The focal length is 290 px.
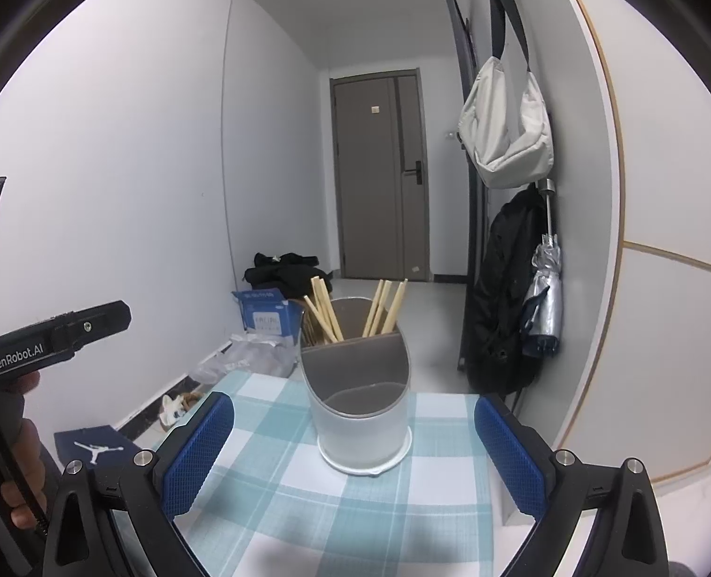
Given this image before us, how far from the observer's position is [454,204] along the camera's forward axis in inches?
91.53

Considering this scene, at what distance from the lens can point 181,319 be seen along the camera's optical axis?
1072 mm

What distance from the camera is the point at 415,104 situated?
2.157 m

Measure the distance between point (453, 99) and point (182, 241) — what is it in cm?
235.4

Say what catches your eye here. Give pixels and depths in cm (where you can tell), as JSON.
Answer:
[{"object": "folded silver umbrella", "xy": [544, 295], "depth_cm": 43.2}, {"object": "pale shoulder bag", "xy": [505, 126], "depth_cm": 46.4}, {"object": "black jacket", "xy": [505, 304], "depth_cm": 52.1}, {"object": "white utensil holder", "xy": [363, 398], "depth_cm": 27.0}, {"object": "dark shoe box", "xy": [95, 449]}, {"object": "closed grey door", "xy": [379, 178], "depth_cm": 246.8}]

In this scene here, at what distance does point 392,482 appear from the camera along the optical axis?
0.268 m

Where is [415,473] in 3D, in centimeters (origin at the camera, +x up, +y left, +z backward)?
(-20.9, -6.9, -27.5)

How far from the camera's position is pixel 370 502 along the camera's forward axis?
24.3 cm

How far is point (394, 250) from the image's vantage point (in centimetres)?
262.1

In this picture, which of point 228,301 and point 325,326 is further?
point 228,301

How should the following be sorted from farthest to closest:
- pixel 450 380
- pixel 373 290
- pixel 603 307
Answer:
pixel 373 290 > pixel 450 380 > pixel 603 307

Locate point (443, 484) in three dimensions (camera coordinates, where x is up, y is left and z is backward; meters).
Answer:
(-0.213, -0.098, -0.254)

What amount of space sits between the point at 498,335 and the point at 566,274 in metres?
0.189

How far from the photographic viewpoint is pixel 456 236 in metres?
2.402

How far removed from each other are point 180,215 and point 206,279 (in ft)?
1.080

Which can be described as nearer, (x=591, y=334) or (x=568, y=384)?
(x=591, y=334)

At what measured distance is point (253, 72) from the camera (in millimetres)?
1360

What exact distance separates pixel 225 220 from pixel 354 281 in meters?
1.511
